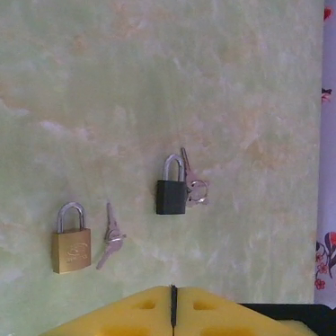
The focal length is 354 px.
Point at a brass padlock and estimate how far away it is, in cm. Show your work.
Position in the image: (70, 246)
Edges: (71, 202), (71, 270)
Span in the image = 270 − 202 = 68 px
Real span ≈ 4.2 cm
Distance from the camera = focal length × real span ÷ span in the image = 354 × 4.2 ÷ 68 = 21.9 cm
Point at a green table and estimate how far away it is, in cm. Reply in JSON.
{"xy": [63, 65], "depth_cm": 22.1}
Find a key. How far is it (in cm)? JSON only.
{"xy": [109, 240], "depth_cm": 24.9}
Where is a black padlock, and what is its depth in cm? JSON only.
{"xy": [171, 192], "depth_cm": 29.2}
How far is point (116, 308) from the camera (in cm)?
7.6
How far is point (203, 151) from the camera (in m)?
0.349
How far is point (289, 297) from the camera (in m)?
0.548
